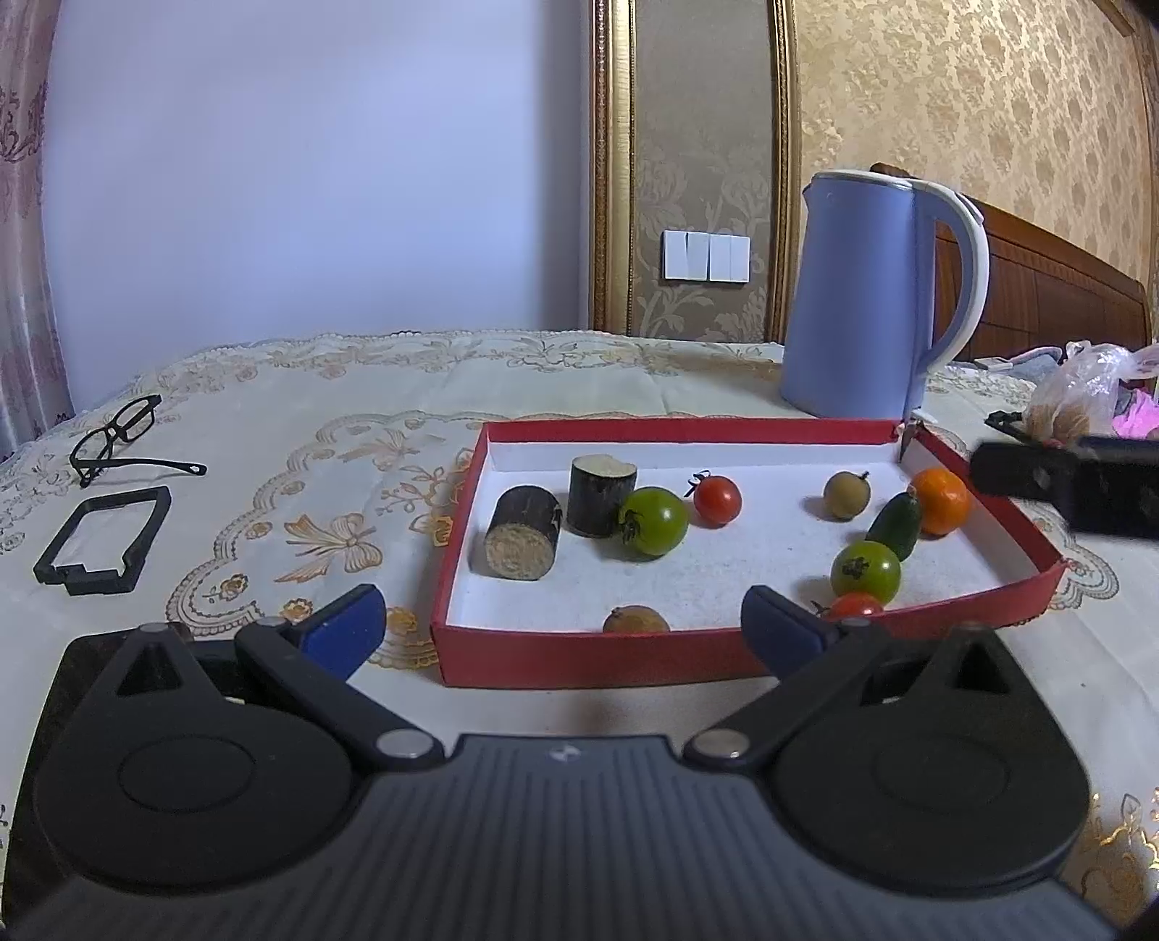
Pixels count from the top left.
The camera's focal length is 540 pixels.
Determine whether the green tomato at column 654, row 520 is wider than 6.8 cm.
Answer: no
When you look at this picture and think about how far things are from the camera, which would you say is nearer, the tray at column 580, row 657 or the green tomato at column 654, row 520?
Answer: tray
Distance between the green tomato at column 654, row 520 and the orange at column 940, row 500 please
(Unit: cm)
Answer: 18.3
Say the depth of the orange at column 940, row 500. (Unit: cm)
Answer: 26.6
